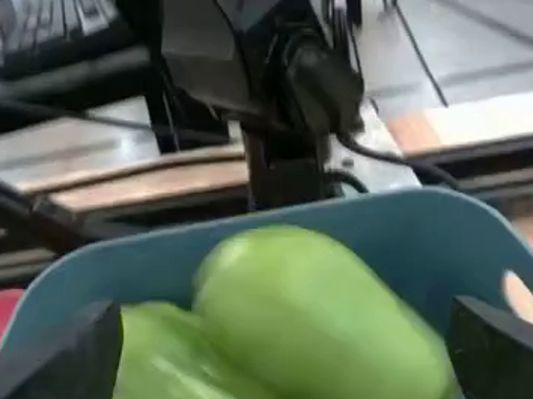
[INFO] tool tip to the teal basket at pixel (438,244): 5.4 inches
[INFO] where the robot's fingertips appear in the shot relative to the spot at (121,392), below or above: Above
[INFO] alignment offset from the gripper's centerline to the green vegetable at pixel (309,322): Right: 0.5 inches; down: 1.3 inches
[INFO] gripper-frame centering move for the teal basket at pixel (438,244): Right: 3.1 inches; down: 0.9 inches
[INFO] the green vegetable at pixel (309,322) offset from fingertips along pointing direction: 2.3 inches
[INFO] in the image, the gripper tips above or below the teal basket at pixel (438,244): Below
